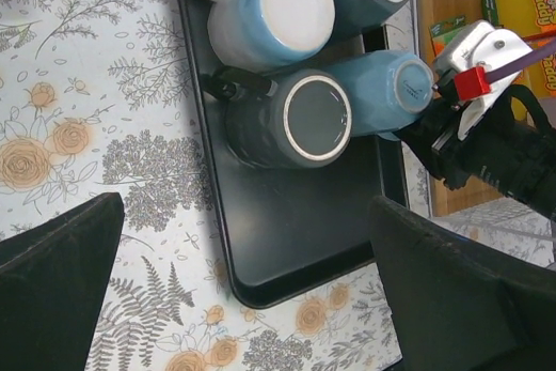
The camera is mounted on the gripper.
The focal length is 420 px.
real length of the dark mug at [288, 121] (inches) = 4.6
the dark mug at [288, 121] width, estimated (inches) = 3.1
est. distance the pale blue mug at [271, 20] to the tray at [292, 226] (inches) = 8.5
camera-to-tray distance (inches) = 17.4
